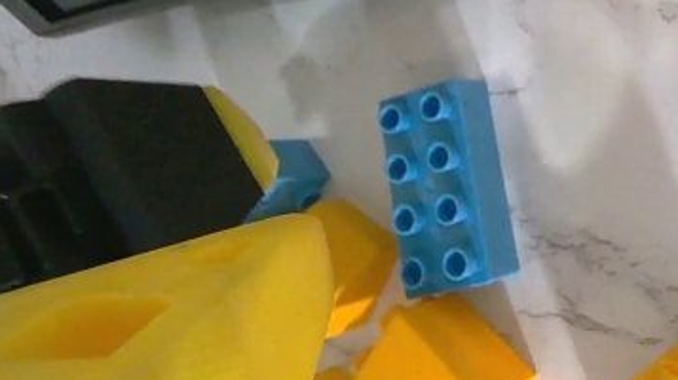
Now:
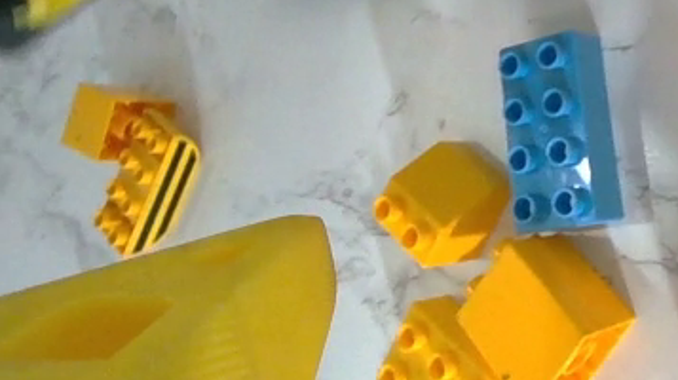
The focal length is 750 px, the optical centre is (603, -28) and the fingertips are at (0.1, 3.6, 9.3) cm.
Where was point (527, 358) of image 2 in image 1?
out of view
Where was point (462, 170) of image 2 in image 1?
[343, 234]
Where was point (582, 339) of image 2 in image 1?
out of view
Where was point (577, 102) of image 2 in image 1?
[465, 154]
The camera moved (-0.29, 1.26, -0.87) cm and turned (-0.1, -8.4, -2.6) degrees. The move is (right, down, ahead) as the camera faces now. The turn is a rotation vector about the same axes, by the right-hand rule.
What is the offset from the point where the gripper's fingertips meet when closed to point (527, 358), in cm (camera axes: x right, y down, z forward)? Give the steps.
In image 1: out of view, so can't triangulate
Depth by eye ~ 22.1 cm
Right of the camera = (x - centre x) * depth / focal length = (527 - 603) * 22.1 / 750 = -2.2 cm
Down from the camera = (y - centre y) * depth / focal length = (358 - (-28)) * 22.1 / 750 = 11.4 cm
Offset = (right, down, depth) - fingertips = (-2.2, 11.4, 22.1) - (0.1, 3.6, 9.3) = (-2.3, 7.8, 12.8) cm
Between the fingers? no
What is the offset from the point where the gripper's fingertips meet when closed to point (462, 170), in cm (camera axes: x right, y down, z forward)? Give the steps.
In image 1: (343, 234)
Lens distortion: small
With the camera's turn undone = (343, 234) rotated by (0.1, 8.4, 2.6) degrees = (450, 213)
Shift in y = 213 - 170 = 43 px
Pixels from centre = 213 - (-28) = 241 px
Depth = (focal length * move down - pixels from centre * move ahead) / shift = (750 * 1.26 - 241 * (-0.87)) / 43 = (945 - (-209.67)) / 43 = 1154.67 / 43 = 26.9 cm
Right of the camera = (x - centre x) * depth / focal length = (462 - 603) * 26.9 / 750 = -5.1 cm
Down from the camera = (y - centre y) * depth / focal length = (170 - (-28)) * 26.9 / 750 = 7.1 cm
Offset = (right, down, depth) - fingertips = (-5.1, 7.1, 26.9) - (0.1, 3.6, 9.3) = (-5.2, 3.5, 17.6) cm
Between the fingers? no
